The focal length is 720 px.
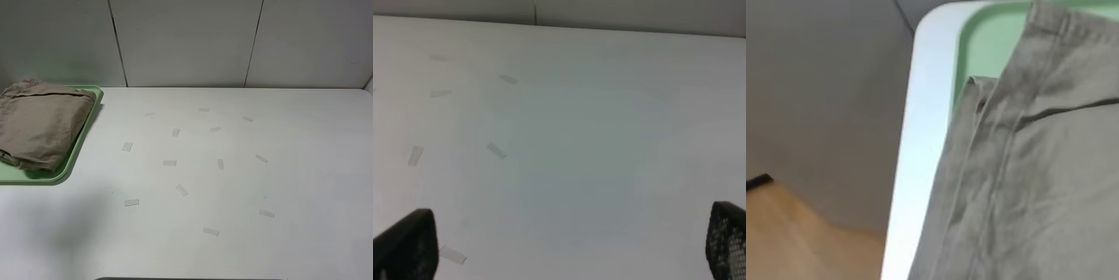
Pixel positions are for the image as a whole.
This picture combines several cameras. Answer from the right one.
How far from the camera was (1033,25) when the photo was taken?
446 mm

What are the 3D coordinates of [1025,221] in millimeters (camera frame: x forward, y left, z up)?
(418, -54, -48)

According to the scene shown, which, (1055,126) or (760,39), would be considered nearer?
(1055,126)

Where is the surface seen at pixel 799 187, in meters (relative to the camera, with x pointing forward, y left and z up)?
(1.101, 0.198, -0.071)

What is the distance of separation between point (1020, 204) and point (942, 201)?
0.047 meters

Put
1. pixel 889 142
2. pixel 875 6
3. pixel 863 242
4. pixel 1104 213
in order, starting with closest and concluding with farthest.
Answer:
pixel 1104 213 < pixel 875 6 < pixel 889 142 < pixel 863 242

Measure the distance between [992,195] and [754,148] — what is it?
1.986 feet

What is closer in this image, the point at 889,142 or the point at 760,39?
the point at 760,39

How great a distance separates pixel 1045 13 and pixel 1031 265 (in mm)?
157

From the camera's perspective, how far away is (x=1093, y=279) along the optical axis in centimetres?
39.1

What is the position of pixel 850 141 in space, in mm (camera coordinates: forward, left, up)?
(898, 100, -2)

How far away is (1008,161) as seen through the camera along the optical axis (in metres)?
0.428

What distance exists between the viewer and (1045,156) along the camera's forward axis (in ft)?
1.405

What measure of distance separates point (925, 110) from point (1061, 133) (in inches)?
5.30

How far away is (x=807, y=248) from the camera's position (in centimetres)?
136.0

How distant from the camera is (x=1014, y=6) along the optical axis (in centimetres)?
55.4

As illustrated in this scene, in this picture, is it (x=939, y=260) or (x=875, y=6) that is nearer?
(x=939, y=260)

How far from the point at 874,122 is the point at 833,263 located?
0.562 m

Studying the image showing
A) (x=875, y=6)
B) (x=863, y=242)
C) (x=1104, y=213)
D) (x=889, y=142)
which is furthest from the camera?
(x=863, y=242)

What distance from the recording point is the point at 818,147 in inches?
36.63

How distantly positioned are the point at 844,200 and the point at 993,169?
73.3cm

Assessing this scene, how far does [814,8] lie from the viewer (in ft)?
2.007

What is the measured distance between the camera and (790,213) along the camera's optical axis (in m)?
1.415
